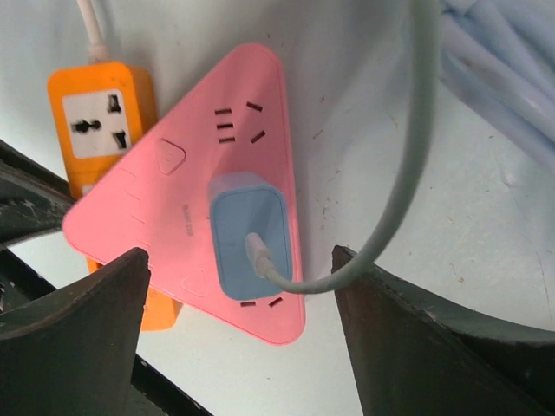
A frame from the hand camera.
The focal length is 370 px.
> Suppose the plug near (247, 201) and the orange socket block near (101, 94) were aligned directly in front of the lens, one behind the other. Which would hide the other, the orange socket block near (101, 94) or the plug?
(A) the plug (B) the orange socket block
(A)
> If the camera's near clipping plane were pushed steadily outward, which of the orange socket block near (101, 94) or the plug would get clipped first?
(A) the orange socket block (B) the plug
(B)
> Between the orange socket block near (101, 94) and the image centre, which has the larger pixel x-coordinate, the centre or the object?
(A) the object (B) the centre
(B)
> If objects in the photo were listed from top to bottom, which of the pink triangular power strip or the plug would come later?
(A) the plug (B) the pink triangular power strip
(A)
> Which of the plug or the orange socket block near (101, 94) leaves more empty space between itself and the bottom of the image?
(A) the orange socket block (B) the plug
(A)
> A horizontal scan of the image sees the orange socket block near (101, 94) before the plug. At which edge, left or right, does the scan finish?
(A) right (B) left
(A)
